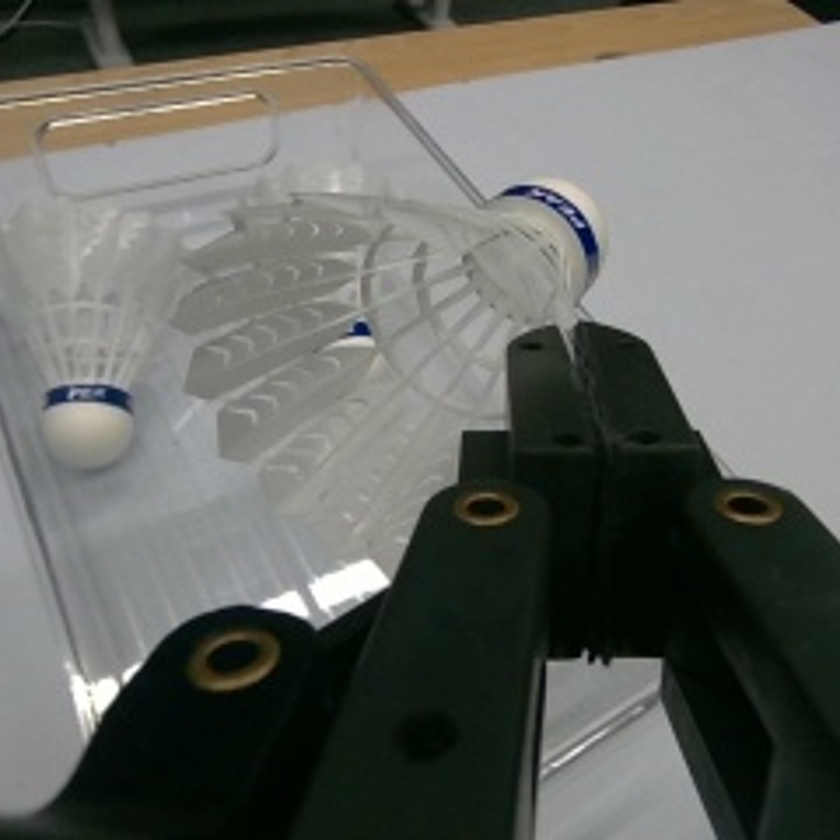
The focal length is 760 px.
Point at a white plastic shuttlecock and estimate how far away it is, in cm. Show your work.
Position in the image: (89, 260)
Edge pixels: (87, 208), (87, 467)
Size in pixels = 467 - 208 = 259 px
Physical size: about 8.2 cm
Depth = focal length * physical size / size in pixels = 760 * 8.2 / 259 = 24.1 cm
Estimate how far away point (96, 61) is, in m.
1.539
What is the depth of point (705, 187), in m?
0.435
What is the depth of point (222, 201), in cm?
34.9
